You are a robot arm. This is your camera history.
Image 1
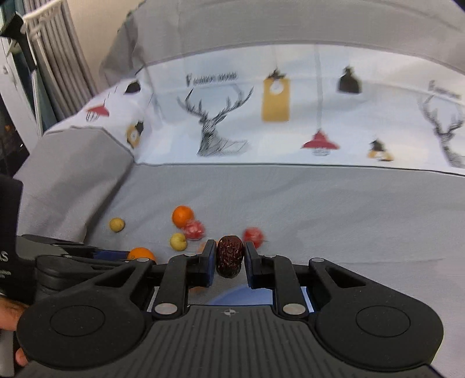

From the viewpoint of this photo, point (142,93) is 517 millimetres away.
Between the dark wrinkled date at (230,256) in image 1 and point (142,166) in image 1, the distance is 446 millimetres.
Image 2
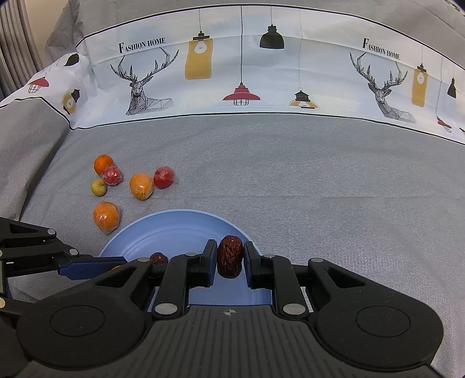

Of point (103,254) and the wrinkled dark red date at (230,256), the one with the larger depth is point (103,254).
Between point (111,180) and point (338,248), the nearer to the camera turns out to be point (338,248).
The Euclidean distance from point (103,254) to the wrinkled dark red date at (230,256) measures 175 millimetres.
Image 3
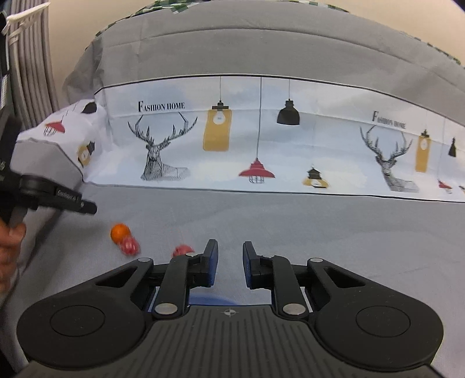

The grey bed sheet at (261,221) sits 384 millimetres from the camera.
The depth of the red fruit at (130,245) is 309 millimetres.
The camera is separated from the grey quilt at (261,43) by 432 millimetres.
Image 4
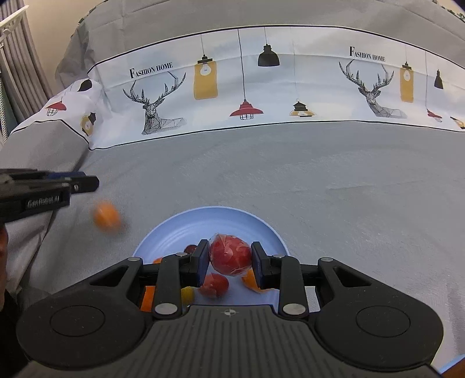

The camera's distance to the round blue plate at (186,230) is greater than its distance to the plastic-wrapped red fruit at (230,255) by 166 millimetres.
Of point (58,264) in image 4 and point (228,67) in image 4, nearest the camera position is point (58,264) in image 4.
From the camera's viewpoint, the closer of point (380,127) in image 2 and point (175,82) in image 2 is point (380,127) in image 2.
